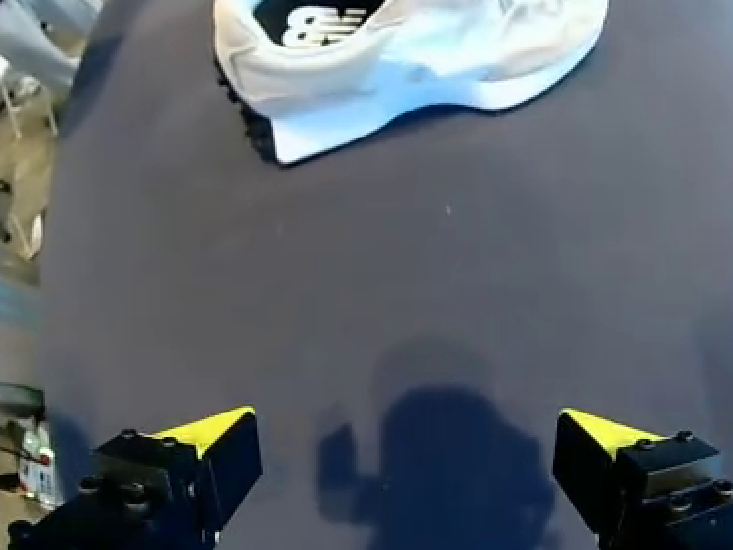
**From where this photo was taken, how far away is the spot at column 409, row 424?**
approx. 22.7 cm

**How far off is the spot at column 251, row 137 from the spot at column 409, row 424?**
approx. 22.9 cm

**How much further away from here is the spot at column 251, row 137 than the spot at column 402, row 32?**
approx. 10.3 cm

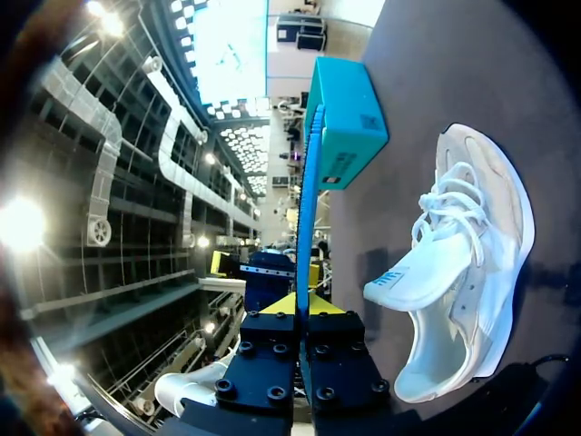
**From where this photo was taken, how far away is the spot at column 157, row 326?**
approx. 406.2 cm

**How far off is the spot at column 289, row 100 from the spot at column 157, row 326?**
approx. 934.4 cm

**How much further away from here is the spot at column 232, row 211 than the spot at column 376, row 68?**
approx. 772.2 cm

